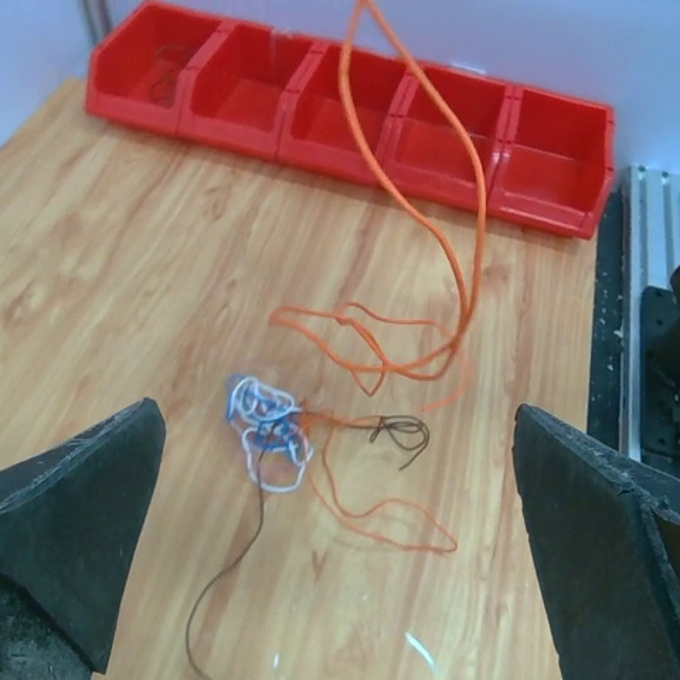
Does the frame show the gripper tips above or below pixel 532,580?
above

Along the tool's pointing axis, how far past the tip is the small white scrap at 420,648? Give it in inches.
1.2 in

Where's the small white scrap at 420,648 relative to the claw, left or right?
right

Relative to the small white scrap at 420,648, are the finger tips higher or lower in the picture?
higher

